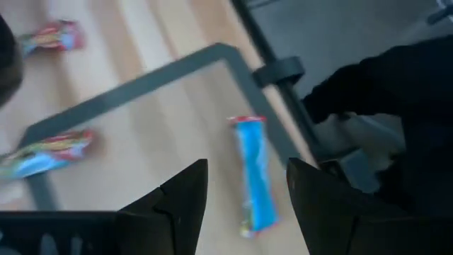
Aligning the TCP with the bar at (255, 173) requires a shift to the right.
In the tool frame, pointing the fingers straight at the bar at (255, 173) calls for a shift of 1.9 centimetres right and 7.1 centimetres down.
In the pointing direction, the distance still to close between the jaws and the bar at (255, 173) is 11.6 centimetres.
